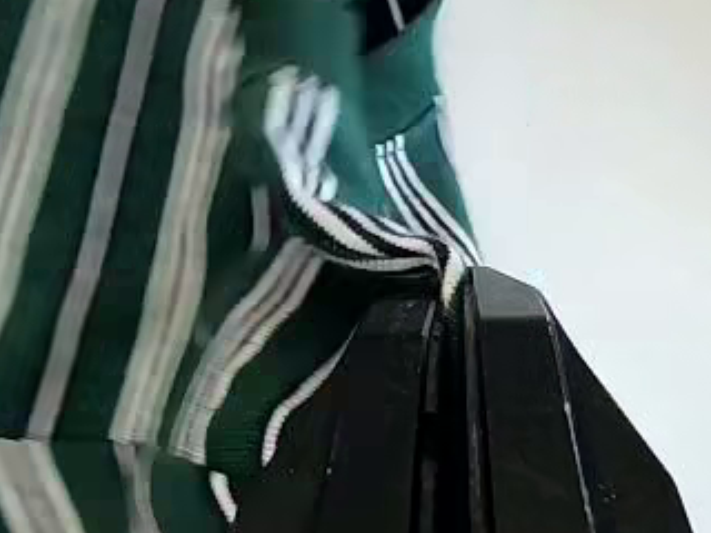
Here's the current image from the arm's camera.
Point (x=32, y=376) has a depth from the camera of 6.5 inches.
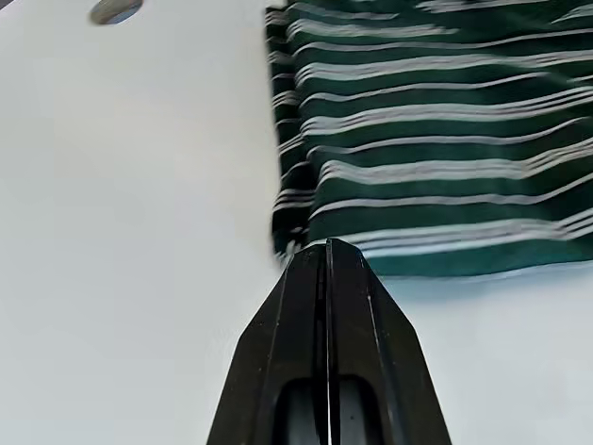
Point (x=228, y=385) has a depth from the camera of 2.1 inches.
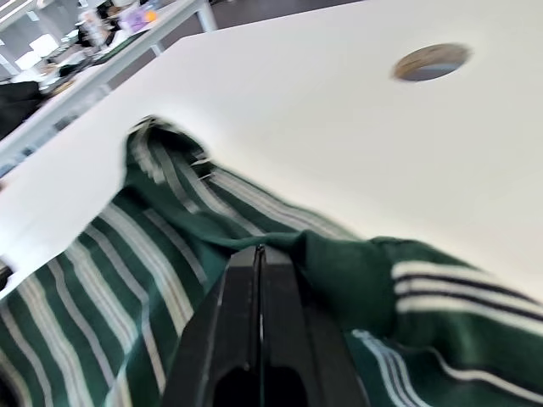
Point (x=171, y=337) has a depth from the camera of 5.6 inches.
